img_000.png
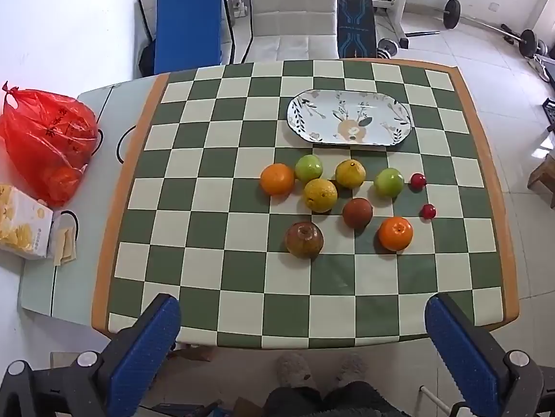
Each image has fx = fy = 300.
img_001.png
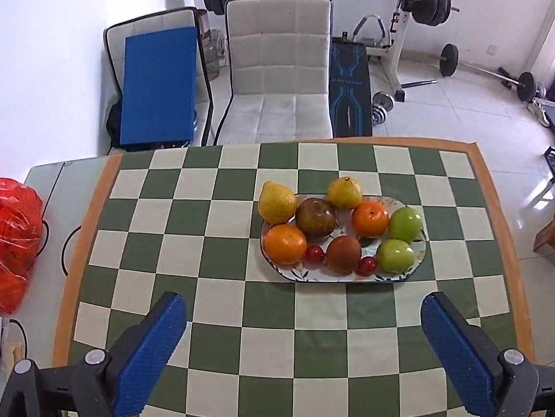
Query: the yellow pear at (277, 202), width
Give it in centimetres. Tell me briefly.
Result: Somewhere near 5.9 cm.
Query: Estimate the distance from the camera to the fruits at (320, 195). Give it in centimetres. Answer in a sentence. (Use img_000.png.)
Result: It's 51.1 cm away.
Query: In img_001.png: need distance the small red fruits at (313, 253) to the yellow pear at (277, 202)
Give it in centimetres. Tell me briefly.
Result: Around 9.5 cm, point to point.
